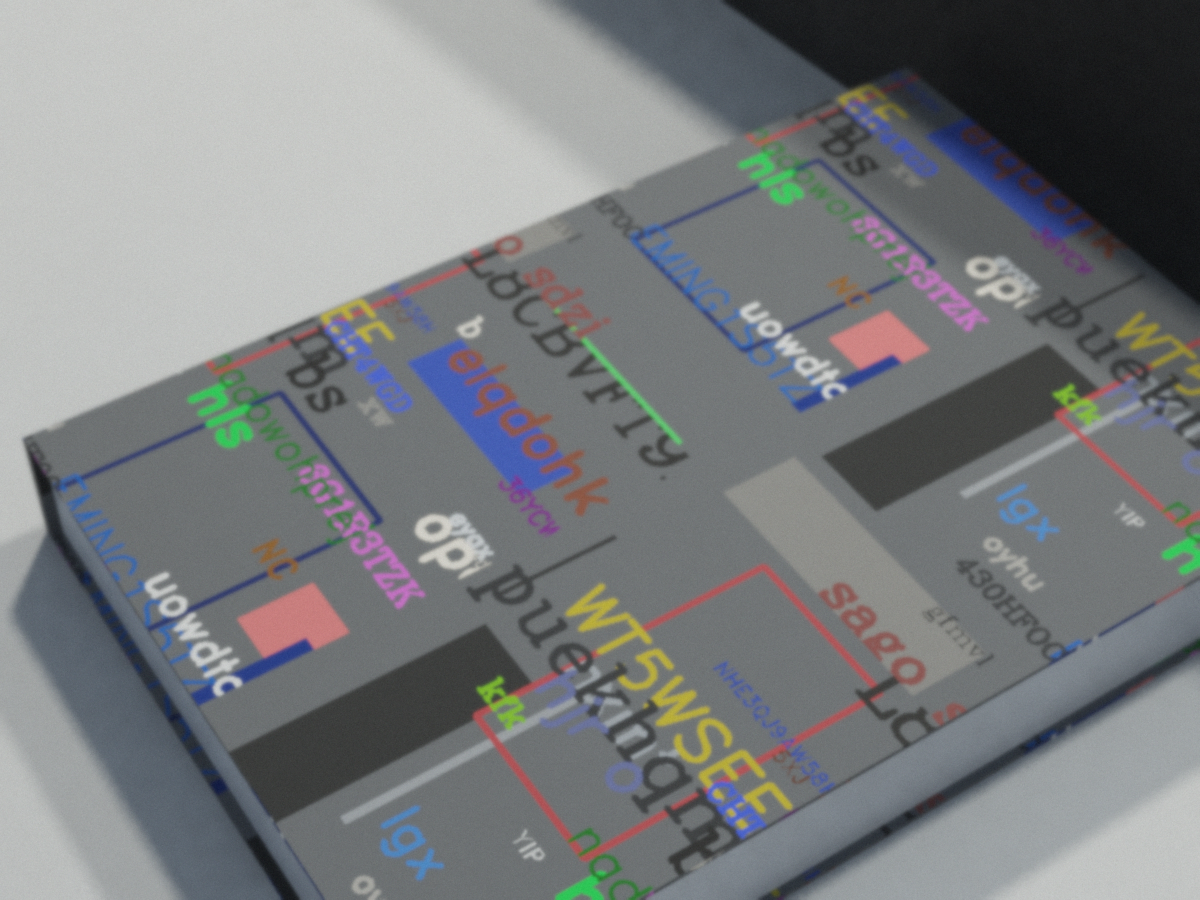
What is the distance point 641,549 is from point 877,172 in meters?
0.095

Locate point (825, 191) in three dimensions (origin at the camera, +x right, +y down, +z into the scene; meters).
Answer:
(0.038, -0.044, 0.364)

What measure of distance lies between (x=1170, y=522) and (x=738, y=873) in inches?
3.34

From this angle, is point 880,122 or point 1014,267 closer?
point 1014,267

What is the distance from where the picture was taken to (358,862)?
10.73 inches

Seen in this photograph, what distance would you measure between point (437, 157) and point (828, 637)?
14.7 cm

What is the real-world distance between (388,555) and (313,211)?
106mm

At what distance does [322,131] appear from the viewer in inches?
16.09

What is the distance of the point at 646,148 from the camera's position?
1.334ft

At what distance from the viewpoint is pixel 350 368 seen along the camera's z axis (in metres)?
0.333

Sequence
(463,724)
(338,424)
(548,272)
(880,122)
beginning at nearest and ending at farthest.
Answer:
(463,724), (338,424), (548,272), (880,122)

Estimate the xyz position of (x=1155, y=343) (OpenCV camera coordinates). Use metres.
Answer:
(0.088, -0.017, 0.340)

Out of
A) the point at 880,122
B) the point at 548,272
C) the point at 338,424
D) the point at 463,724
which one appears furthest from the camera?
the point at 880,122

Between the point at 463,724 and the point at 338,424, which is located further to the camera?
the point at 338,424

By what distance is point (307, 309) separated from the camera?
0.375m

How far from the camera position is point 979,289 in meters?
0.348

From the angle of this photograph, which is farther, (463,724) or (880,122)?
(880,122)

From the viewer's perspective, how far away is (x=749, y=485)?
1.043ft

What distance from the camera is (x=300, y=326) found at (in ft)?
1.114

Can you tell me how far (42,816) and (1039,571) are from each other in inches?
5.76

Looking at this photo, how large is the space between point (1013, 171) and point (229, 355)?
0.451 feet

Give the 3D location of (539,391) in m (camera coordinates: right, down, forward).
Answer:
(-0.009, -0.009, 0.330)

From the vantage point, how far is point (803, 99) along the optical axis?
0.418 meters
